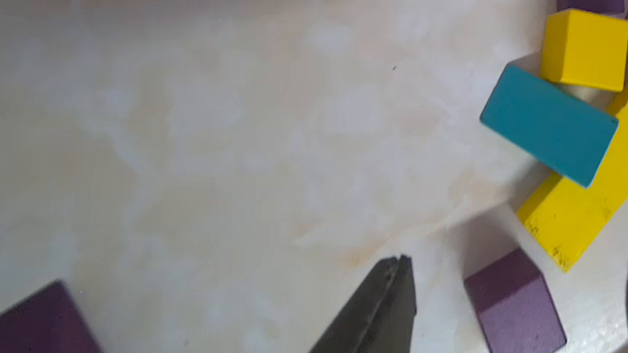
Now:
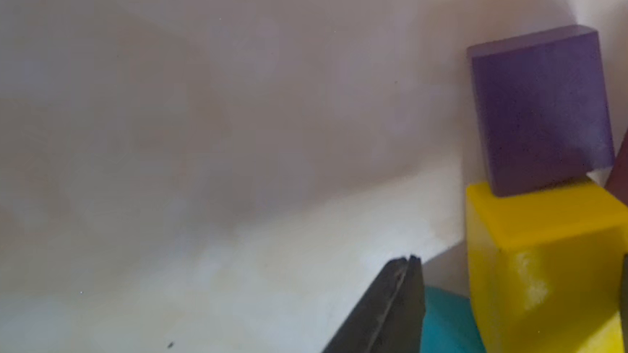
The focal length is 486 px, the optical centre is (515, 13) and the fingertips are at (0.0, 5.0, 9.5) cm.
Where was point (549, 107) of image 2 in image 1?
out of view
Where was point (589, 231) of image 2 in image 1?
[608, 23]
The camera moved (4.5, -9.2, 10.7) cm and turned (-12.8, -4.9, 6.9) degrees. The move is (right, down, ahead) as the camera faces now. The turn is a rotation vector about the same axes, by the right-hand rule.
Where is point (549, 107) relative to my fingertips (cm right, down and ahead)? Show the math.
Match in image 1: out of view, so can't triangulate
Depth: about 11.0 cm
Right of the camera = (x - centre x) * depth / focal length = (549 - 515) * 11.0 / 486 = 0.8 cm
Down from the camera = (y - centre y) * depth / focal length = (107 - 13) * 11.0 / 486 = 2.1 cm
From the fingertips = (right, down, depth) - fingertips = (0.8, 2.1, 11.0) - (0.0, 5.0, 9.5) = (0.8, -2.9, 1.5) cm
Between the fingers? no
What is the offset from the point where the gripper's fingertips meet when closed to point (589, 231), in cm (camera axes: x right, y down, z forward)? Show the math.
Match in image 1: (608, 23)
Lens distortion: small
Corrected for the turn = (608, 23) rotated by (12.8, 4.9, -6.9) degrees = (649, -102)
Parallax in y = -102 - 231 = -333 px
Pixels from centre = -102 - 13 = -115 px
Depth = (focal length * move down - pixels from centre * move ahead) / parallax = (486 * (-9.2) - (-115) * 10.7) / (-333) = (-4471.2 - (-1230.5)) / (-333) = -3240.7 / (-333) = 9.7 cm
Right of the camera: about 1.5 cm
Down from the camera: about 4.1 cm
From the fingertips = (right, down, depth) - fingertips = (1.5, 4.1, 9.7) - (0.0, 5.0, 9.5) = (1.5, -0.9, 0.2) cm
Between the fingers? maybe
